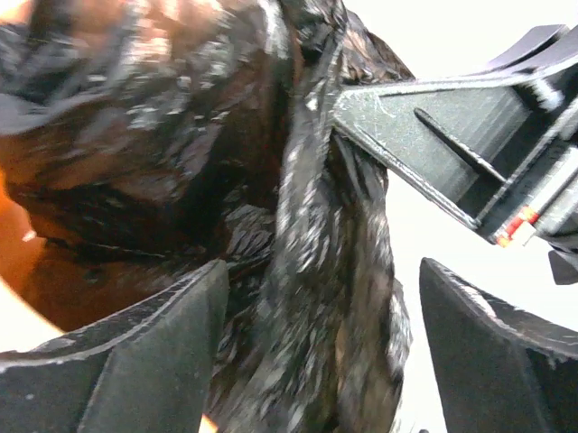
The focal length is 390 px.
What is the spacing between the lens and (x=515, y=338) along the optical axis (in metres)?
0.070

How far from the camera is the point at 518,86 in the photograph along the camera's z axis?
0.500 feet

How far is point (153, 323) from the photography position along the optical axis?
90mm

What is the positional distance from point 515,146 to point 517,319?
0.353 ft

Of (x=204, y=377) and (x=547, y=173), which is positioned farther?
(x=547, y=173)

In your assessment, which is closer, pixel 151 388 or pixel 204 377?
pixel 151 388

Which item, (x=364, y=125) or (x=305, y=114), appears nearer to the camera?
(x=305, y=114)

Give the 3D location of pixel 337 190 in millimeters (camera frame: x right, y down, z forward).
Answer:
(21, -11, 168)

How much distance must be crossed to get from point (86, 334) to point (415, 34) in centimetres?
64.1

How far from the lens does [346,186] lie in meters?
0.167

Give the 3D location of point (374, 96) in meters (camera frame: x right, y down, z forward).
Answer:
(0.034, -0.047, 0.151)

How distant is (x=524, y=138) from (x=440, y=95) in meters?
0.044

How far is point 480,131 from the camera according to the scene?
0.528 ft

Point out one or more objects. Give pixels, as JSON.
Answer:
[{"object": "bag", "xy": [326, 271]}]

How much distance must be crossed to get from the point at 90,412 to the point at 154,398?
0.024 meters

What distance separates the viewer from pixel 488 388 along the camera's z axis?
0.268ft

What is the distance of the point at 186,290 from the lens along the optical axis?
0.112m

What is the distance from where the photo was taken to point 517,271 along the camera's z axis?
630 millimetres
